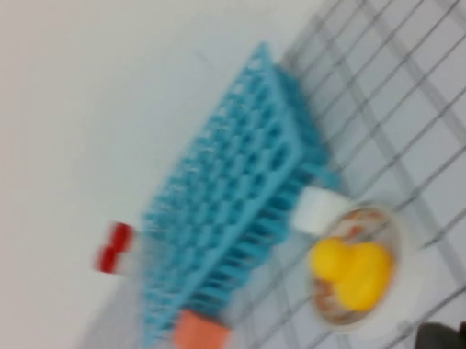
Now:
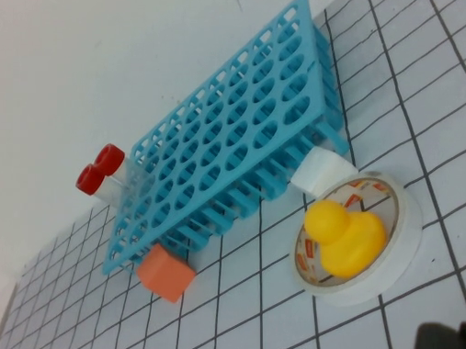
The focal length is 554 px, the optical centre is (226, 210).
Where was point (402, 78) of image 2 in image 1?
[373, 102]
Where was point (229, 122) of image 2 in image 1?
[223, 177]
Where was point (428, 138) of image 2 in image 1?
[410, 156]
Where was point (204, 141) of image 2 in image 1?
[205, 200]
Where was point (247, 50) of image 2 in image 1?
[223, 104]
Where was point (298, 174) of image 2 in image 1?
[296, 216]
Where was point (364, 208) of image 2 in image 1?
[369, 236]
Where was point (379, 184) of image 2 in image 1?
[373, 212]
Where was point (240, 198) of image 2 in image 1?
[250, 249]
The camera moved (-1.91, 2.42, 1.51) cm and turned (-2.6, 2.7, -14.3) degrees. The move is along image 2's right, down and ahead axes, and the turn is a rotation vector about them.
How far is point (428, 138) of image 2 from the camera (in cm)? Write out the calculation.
Match in image 1: (410, 156)
Lens distortion: small
Without the rotation = (410, 156) rotated by (2.6, -2.7, 14.3) degrees = (393, 175)
Shift in y = 175 - 138 = 37 px
Pixels from centre = 175 - 210 = -35 px
Depth = (focal length * move down - pixels from centre * move ahead) / shift = (554 * 2.42 - (-35) * 1.51) / 37 = (1340.68 - (-52.85)) / 37 = 1393.53 / 37 = 37.7 cm
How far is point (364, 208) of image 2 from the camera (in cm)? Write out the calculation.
Match in image 1: (369, 236)
Lens distortion: small
Without the rotation = (369, 236) rotated by (2.6, -2.7, 14.3) degrees = (334, 242)
Shift in y = 242 - 208 = 34 px
Pixels from centre = 242 - 210 = 32 px
Depth = (focal length * move down - pixels from centre * move ahead) / shift = (554 * 2.42 - 32 * 1.51) / 34 = (1340.68 - 48.32) / 34 = 1292.36 / 34 = 38.0 cm
